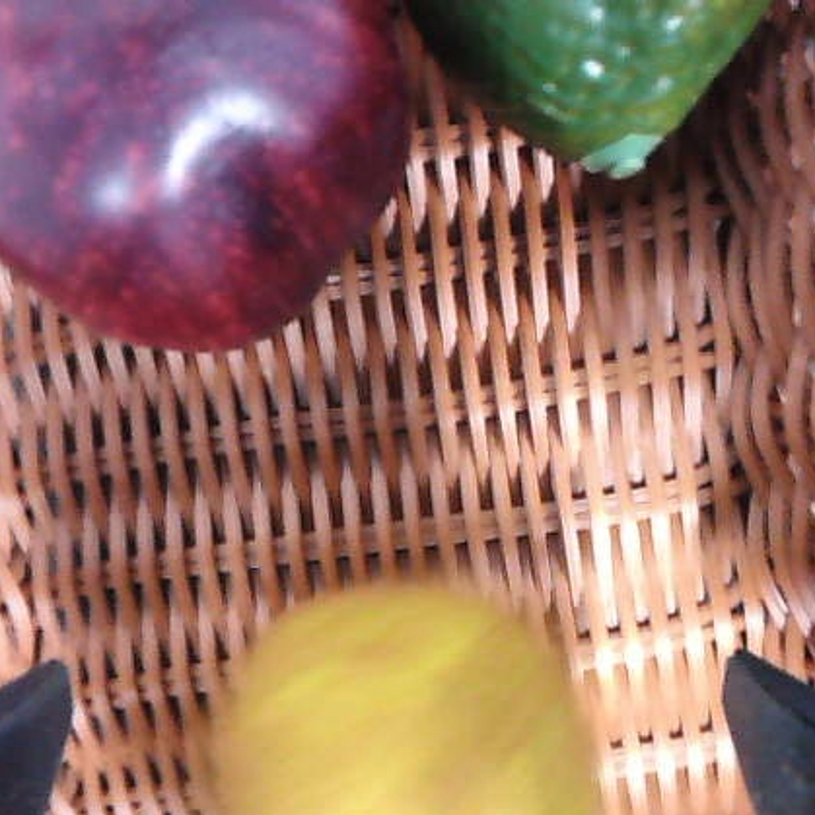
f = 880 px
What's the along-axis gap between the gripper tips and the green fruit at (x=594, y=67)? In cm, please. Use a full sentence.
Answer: Only counting the approach direction, the green fruit at (x=594, y=67) is forward of the fingertip plane by 1.5 cm.
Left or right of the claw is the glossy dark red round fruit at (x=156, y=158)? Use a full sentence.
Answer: To line up with the glossy dark red round fruit at (x=156, y=158), the gripper must shift left.
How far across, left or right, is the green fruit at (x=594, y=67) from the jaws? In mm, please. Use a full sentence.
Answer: The arm's lateral step to align the jaws with the green fruit at (x=594, y=67) is 23 mm right.
